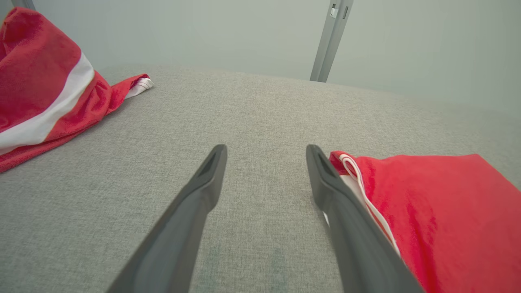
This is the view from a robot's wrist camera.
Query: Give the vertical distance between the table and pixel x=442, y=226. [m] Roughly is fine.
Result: about 0.03 m
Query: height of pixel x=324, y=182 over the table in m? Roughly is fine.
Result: about 0.10 m
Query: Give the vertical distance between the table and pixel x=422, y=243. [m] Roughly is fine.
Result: about 0.02 m
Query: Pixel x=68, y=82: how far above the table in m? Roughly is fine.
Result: about 0.05 m
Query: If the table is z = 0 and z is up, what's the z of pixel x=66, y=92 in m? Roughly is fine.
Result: about 0.04 m
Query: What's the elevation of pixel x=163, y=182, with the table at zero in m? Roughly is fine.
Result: about 0.00 m
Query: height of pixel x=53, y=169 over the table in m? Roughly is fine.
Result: about 0.00 m
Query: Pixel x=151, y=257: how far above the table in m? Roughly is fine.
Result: about 0.10 m
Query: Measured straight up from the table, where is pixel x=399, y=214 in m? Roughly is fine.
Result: about 0.02 m
